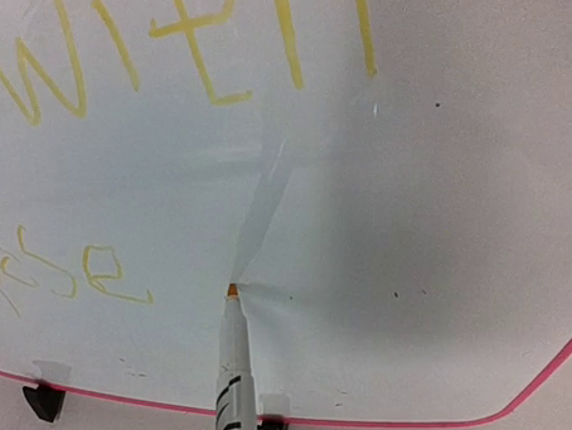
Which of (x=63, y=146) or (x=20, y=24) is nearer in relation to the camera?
(x=20, y=24)

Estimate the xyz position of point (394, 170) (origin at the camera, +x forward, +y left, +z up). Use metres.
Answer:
(0.100, -0.026, 0.011)

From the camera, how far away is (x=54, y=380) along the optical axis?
235 millimetres

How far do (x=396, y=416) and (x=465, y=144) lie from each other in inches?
7.00

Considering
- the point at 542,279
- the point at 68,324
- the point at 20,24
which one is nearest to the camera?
the point at 20,24

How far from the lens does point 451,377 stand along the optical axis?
0.177m

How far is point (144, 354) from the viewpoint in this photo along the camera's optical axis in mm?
185

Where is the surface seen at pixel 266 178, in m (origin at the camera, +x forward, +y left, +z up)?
(0.105, 0.005, 0.009)

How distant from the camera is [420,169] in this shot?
0.100m

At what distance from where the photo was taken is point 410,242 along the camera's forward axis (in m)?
0.117

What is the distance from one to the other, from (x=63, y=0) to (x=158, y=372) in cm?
17.8

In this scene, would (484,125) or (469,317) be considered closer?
(484,125)

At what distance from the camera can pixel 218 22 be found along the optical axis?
7.7 cm

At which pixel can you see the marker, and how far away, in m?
[234,376], 0.105 m

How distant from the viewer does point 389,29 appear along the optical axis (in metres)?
0.076

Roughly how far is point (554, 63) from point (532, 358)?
0.136 meters

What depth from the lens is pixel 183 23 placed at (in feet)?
0.255

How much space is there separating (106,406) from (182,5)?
0.263 metres
